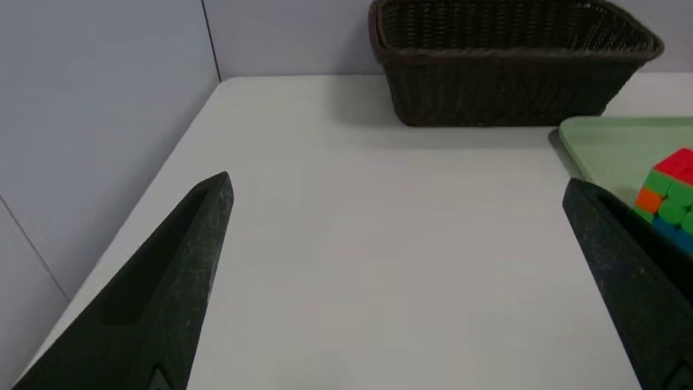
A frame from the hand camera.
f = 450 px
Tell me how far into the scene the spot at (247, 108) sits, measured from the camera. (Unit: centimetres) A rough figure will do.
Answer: The spot at (247, 108) sits about 58 cm away.
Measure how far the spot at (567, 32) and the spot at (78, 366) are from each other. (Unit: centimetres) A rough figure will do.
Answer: Looks like 65 cm.
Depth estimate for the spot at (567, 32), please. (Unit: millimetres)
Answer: The spot at (567, 32) sits about 577 mm away.
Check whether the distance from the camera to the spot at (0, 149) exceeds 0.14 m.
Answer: yes
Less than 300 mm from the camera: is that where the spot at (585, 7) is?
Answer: no
